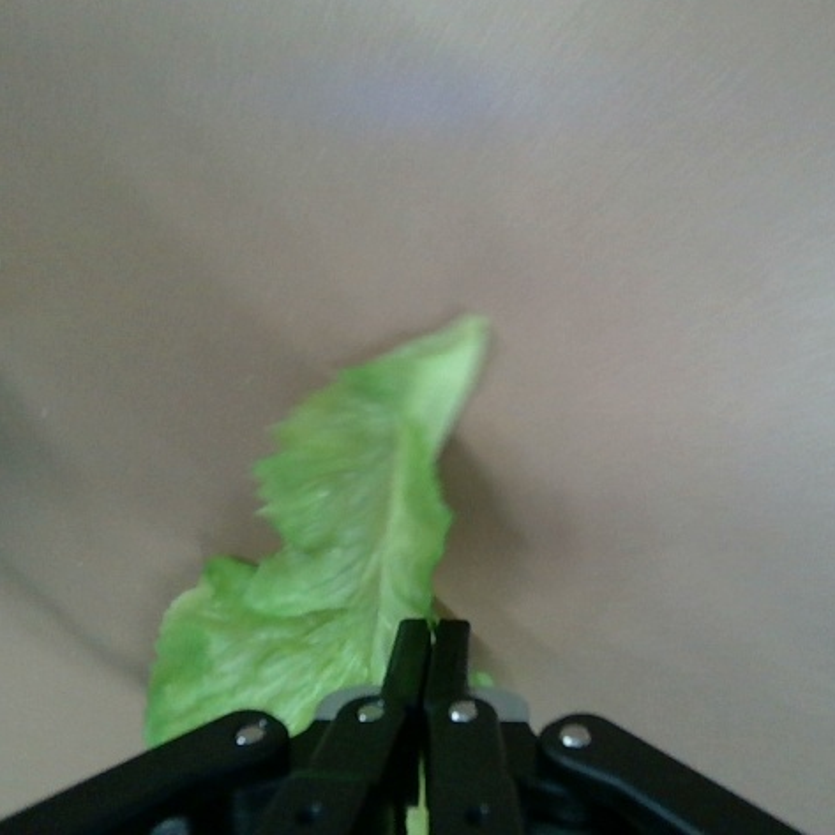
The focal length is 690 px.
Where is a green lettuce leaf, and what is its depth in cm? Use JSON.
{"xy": [285, 631], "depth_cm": 17.4}
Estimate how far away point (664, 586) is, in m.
0.173
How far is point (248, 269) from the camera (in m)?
0.163
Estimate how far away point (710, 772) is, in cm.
18.7
